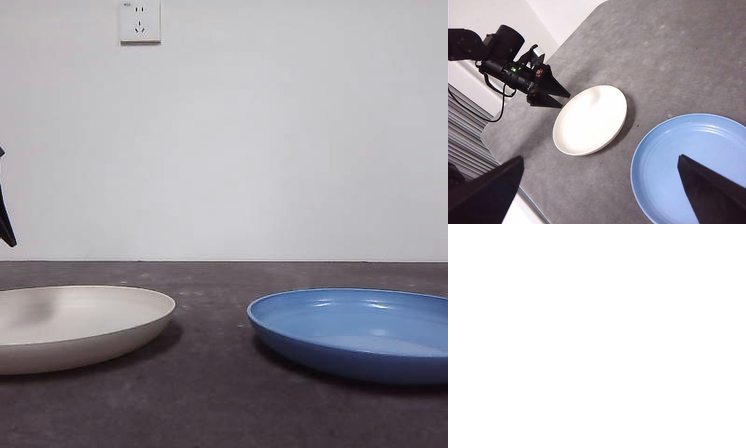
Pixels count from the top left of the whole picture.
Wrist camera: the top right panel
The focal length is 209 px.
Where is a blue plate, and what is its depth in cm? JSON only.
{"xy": [666, 163], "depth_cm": 35.6}
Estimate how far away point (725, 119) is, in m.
0.337
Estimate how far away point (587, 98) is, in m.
0.555
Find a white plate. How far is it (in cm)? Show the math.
Position in the image: (590, 119)
Opposite edges: (560, 151), (620, 91)
Apparent size = √((620 - 560)² + (151 - 91)²) = 85 px
True size ≈ 19.3 cm
Distance = focal length × true size / apparent size = 209 × 19.3 / 85 = 47.5 cm
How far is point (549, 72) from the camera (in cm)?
47.0
